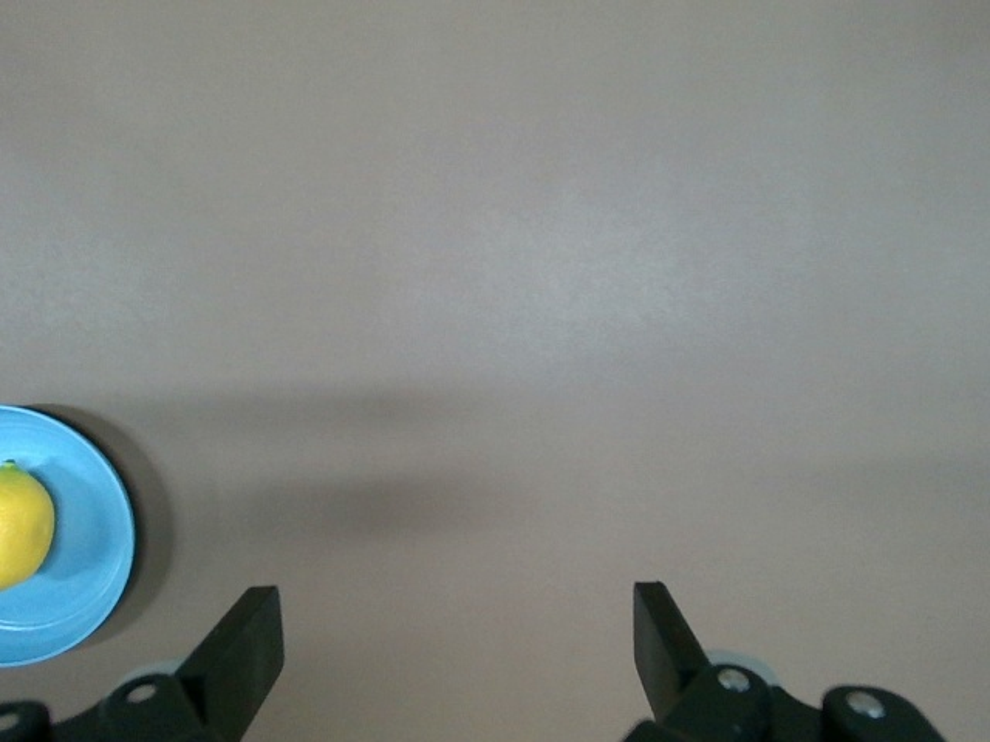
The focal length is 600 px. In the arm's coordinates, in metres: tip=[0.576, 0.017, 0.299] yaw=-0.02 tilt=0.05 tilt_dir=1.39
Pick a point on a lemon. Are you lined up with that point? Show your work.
Lemon: at (25, 503)
Where the gripper would land: (477, 425)
Gap right in the image ≈ -0.327 m
Gap up in the image ≈ -0.048 m
Image right, in the arm's axes = (cos(yaw), sin(yaw)) = (cos(-0.02), sin(-0.02)) = (1.000, -0.020)
Image up, in the arm's axes = (-sin(yaw), cos(yaw)) = (0.020, 1.000)
Move = gap right · image right + gap up · image up = -0.327 · (1.000, -0.020) + (-0.048) · (0.020, 1.000) = (-0.328, -0.041) m
Goal = tip + move = (0.576, 0.017) + (-0.328, -0.041) = (0.248, -0.024) m
Distance to move = √((-0.328)² + (-0.041)²) = 0.331 m
Lined up (within 0.02 m)? 0.331 ≥ 0.02, so no
